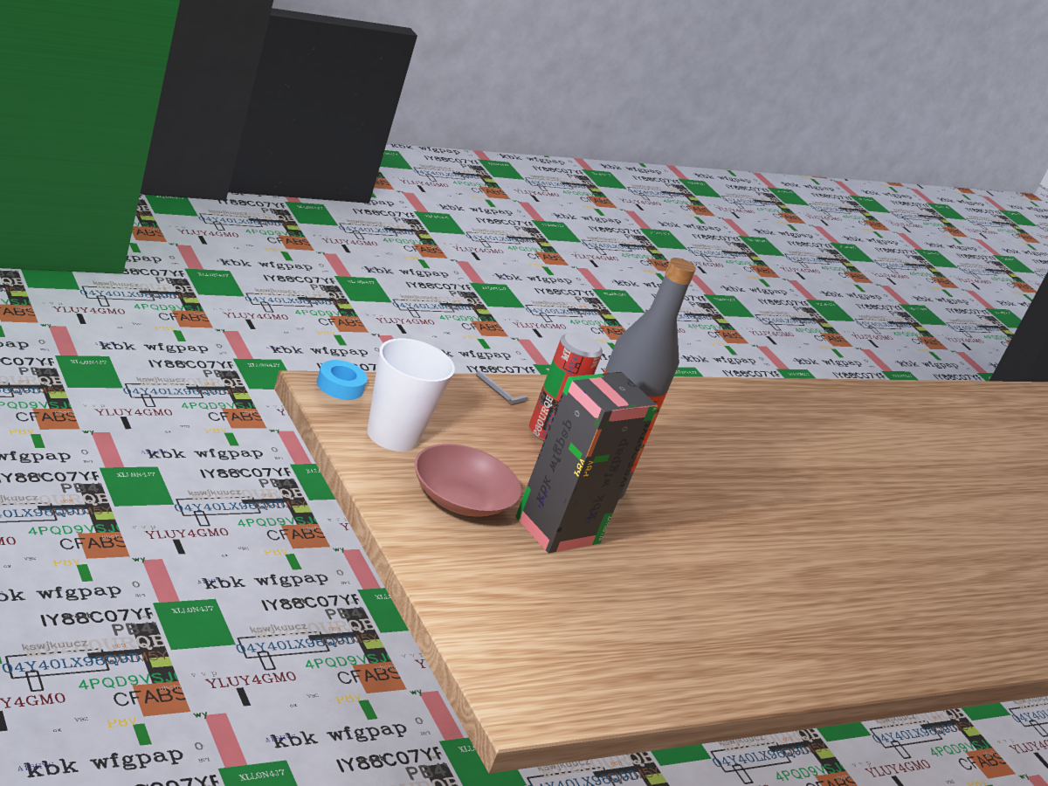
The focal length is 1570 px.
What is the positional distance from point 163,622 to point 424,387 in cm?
118.6

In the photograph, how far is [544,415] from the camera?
190.2cm

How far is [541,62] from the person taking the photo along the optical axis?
16.318 feet

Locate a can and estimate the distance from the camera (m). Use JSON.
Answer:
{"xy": [564, 364], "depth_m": 1.865}

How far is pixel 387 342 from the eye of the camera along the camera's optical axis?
1.785 metres

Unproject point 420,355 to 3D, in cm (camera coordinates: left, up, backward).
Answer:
(12.0, 4.4, -181.5)

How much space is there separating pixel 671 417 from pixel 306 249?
2.202 meters

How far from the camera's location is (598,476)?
169.0 centimetres

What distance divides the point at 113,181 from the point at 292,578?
1.136 m

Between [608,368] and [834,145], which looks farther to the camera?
[834,145]

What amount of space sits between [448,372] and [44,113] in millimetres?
1941

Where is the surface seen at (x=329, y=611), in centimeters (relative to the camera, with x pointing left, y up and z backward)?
(35.8, -40.3, -289.4)

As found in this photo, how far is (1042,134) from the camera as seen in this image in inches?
251.50

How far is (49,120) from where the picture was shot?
11.142 feet

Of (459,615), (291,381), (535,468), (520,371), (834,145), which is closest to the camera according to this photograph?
(459,615)

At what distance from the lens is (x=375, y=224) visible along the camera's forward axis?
14.284 feet

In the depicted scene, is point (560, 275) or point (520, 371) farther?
point (560, 275)

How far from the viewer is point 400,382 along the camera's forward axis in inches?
68.59

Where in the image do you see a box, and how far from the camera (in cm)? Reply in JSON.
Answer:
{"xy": [585, 460], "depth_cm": 165.9}
